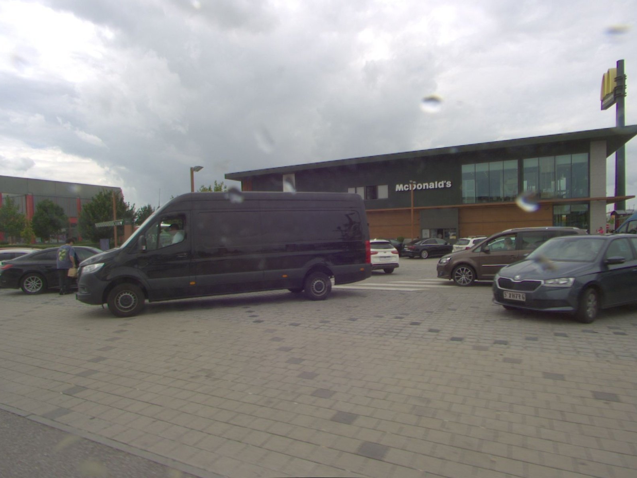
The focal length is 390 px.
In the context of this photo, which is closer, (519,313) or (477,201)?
(519,313)

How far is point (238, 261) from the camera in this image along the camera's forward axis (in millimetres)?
8908

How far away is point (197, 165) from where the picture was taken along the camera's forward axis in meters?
23.5

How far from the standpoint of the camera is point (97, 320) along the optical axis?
25.3ft

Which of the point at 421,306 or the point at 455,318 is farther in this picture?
the point at 421,306

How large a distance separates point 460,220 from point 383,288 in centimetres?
2913

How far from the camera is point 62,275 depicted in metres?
12.0

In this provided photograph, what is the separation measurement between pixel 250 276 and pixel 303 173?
37.8m

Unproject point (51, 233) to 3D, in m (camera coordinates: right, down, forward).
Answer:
(-42.56, -0.88, 62.16)

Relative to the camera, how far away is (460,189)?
125 ft

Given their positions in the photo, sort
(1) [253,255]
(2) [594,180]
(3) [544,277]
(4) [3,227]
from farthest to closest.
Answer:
(4) [3,227], (2) [594,180], (1) [253,255], (3) [544,277]

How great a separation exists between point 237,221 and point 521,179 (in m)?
33.9

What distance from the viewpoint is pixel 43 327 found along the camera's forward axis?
23.3ft

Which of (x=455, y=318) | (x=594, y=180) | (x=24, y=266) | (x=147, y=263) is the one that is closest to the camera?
(x=455, y=318)

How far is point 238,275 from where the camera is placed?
890 cm

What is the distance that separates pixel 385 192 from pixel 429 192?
15.0 ft

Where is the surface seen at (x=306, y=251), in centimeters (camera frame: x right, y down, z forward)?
(-28, 29, 954)

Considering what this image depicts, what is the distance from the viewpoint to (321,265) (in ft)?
32.8

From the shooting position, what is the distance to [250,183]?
49.3 m

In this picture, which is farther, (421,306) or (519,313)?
(421,306)

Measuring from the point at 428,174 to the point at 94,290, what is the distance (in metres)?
35.9

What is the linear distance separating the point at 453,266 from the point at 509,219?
28.0 m

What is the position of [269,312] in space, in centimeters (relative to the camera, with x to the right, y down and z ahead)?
(-104, 149, 820)
